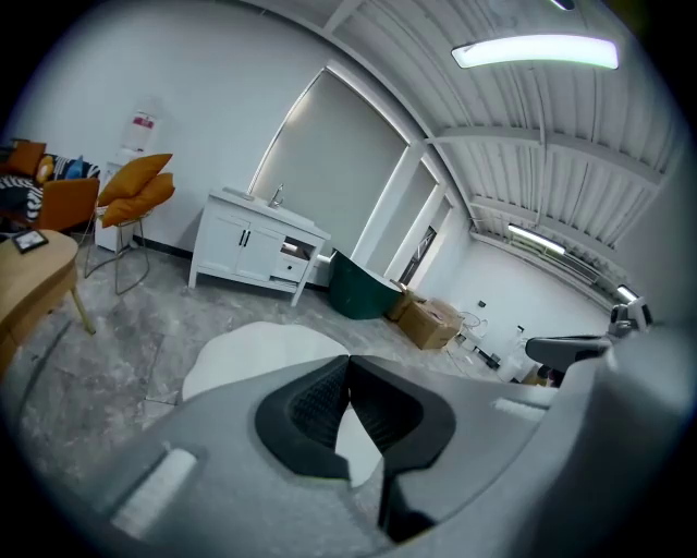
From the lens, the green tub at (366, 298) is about 1.7 m away.
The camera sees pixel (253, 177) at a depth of 1.2 m.
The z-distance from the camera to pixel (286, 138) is 1.3 m.
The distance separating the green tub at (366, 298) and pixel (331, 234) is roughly 0.9 m.
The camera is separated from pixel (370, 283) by 1.6 m.
